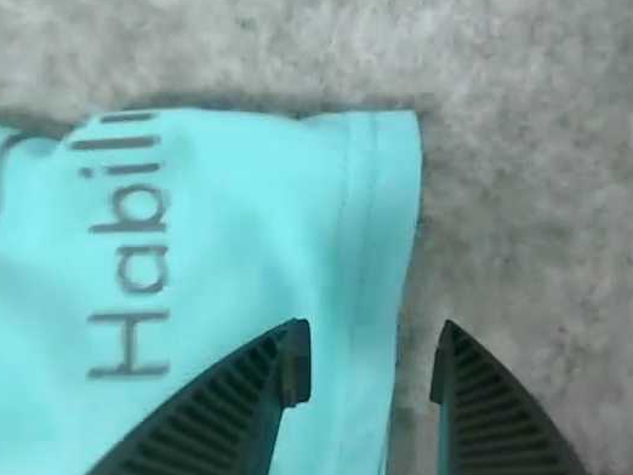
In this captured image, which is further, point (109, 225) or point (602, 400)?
point (602, 400)

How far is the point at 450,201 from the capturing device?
147mm

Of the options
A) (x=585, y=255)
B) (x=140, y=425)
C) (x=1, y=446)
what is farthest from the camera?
(x=585, y=255)

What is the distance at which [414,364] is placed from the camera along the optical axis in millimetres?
156

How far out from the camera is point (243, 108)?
142mm

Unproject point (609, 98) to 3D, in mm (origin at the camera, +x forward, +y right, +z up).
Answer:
(143, 78, 37)

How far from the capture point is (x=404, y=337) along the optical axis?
0.507 ft

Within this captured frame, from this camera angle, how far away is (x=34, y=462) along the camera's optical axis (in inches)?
5.12

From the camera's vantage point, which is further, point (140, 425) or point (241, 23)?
point (241, 23)

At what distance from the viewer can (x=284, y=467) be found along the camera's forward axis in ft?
0.483

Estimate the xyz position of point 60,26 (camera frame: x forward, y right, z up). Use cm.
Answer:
(13.7, -6.1, 5.1)

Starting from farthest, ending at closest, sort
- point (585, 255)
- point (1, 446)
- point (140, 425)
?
1. point (585, 255)
2. point (1, 446)
3. point (140, 425)

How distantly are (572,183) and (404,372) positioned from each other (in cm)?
7.1

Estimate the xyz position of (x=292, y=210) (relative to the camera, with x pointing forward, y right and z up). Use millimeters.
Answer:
(134, -6, 7)

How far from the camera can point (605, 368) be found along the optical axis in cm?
15.9

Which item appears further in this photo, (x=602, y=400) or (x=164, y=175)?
(x=602, y=400)

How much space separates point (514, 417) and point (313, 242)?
2.46 inches

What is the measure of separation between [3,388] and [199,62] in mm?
90

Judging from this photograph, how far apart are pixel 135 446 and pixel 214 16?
0.100m

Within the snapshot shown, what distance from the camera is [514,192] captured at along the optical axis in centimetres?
14.7

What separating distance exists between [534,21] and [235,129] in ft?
0.265

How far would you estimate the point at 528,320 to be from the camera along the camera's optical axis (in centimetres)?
15.4
